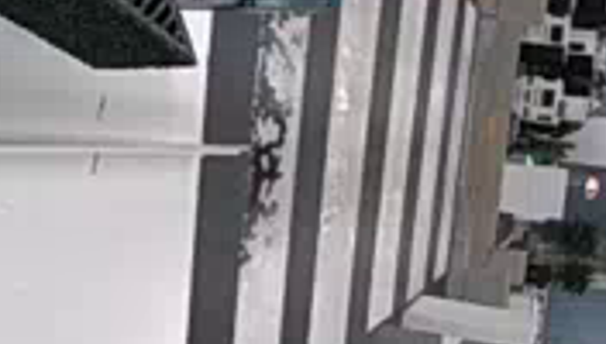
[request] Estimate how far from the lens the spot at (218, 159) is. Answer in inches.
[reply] 91.5 in
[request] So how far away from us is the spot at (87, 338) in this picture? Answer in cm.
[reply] 55.3 cm
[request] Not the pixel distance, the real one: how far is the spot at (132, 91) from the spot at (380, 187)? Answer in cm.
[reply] 347.4 cm
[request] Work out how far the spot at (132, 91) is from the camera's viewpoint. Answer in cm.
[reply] 59.2 cm
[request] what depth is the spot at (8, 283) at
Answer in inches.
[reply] 18.8 in
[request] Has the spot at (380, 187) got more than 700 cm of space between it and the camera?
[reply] no
